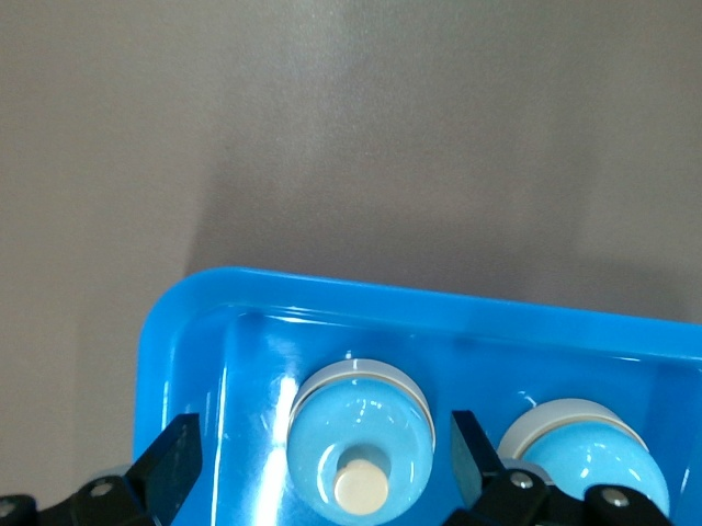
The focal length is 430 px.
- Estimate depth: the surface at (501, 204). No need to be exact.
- 7 in
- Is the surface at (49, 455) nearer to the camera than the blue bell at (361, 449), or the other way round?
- the blue bell at (361, 449)
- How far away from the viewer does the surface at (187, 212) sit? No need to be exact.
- 7 in
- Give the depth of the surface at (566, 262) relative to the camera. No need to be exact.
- 7 in
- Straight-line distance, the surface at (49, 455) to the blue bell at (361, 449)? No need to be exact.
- 6 in
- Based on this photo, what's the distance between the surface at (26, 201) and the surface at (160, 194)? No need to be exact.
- 2 in
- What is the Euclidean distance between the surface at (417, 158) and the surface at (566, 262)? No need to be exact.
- 3 in
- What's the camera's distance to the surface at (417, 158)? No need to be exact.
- 7 in
